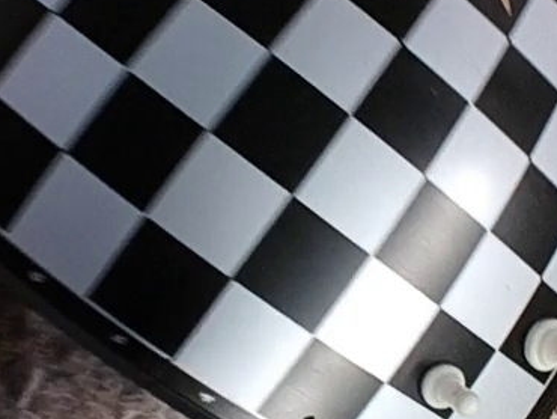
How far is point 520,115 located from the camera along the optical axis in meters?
0.17

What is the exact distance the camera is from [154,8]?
0.490 feet

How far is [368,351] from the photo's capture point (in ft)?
0.54

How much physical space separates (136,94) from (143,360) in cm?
8.2

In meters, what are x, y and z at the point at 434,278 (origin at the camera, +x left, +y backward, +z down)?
(-0.052, -0.168, 0.023)

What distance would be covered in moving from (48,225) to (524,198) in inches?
6.34

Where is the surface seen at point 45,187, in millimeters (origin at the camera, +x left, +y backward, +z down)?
(70, -146, -6)

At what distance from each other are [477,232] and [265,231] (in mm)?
74

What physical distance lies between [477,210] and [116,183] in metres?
0.12

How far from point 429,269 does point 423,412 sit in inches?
2.04

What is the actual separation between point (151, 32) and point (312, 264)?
0.09 metres

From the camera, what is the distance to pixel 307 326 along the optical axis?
0.16 meters

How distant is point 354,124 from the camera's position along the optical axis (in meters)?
0.16

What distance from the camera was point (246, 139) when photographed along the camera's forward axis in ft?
0.51

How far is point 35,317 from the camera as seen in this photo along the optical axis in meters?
0.16

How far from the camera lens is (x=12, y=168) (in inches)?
5.66

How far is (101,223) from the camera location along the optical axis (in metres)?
0.15

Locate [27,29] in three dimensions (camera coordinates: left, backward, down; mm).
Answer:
(79, -143, -56)
